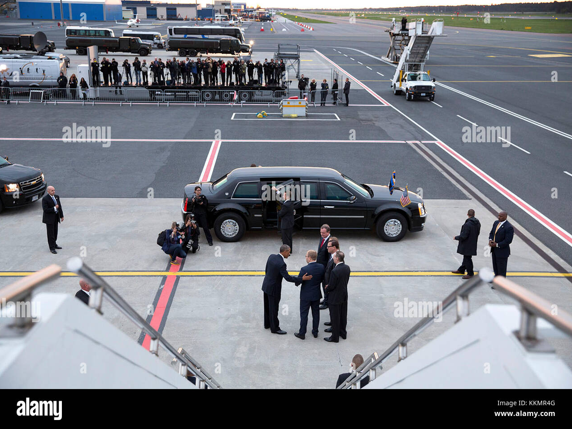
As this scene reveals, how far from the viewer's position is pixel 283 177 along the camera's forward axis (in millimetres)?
11773

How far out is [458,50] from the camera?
59.4m

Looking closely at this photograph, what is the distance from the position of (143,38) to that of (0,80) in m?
30.7

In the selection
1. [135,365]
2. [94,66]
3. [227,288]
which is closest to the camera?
[135,365]

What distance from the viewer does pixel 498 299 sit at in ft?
30.2

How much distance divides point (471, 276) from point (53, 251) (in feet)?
29.4

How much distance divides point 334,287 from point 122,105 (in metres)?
24.1

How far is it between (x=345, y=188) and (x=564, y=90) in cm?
3104

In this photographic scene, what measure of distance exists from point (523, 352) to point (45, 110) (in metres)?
28.8

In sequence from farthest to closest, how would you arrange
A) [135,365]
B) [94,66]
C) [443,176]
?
1. [94,66]
2. [443,176]
3. [135,365]

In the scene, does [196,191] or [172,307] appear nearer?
[172,307]

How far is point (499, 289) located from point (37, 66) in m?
33.6

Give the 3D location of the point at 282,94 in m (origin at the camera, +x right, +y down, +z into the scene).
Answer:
(-0.22, -7.37, 30.23)

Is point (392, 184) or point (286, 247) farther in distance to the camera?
point (392, 184)

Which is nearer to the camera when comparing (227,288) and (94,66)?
(227,288)

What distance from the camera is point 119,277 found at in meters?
9.90

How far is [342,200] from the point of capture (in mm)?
11766

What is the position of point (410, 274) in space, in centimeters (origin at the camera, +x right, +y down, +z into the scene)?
(257, 124, 1019)

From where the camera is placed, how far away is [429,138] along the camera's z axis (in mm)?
22300

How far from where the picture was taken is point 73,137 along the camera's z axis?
841 inches

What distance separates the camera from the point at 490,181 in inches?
652

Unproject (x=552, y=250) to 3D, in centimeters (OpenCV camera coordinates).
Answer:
(623, 85, 1151)

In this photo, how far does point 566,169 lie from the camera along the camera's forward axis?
18.1 m
